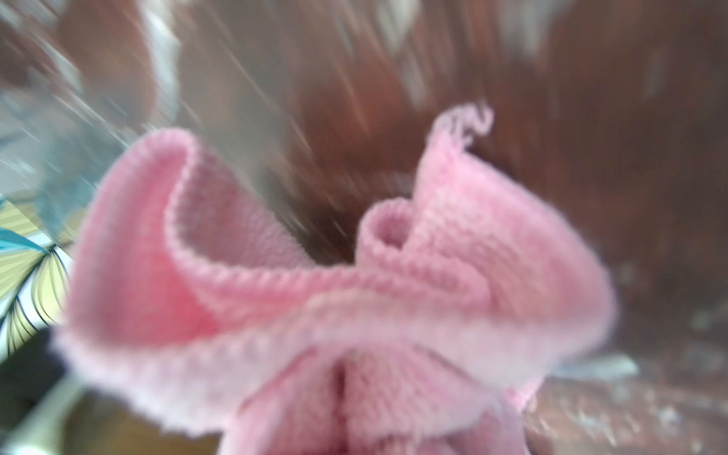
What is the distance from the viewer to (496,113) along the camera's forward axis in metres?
0.041

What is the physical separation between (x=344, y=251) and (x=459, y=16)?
2.31 inches

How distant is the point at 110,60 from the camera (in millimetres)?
79

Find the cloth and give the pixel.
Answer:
(355, 315)

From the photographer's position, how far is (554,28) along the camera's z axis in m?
0.033

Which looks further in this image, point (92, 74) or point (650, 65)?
point (92, 74)

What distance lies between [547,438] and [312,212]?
10.6 centimetres

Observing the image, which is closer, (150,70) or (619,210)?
(619,210)

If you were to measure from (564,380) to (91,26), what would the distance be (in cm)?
16.1

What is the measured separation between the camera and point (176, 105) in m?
0.076

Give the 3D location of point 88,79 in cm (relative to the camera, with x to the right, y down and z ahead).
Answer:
(-9.6, -4.8, 9.0)

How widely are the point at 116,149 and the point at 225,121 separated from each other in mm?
81

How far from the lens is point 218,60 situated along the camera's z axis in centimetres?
6.0

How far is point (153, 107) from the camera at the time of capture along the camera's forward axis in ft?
0.270

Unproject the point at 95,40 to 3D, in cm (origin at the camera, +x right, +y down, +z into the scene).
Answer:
(-7.9, -5.2, 7.7)

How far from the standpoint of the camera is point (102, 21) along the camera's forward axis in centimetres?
7.1

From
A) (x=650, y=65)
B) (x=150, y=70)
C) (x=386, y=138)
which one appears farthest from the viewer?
(x=150, y=70)

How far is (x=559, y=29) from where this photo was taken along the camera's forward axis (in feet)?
0.108
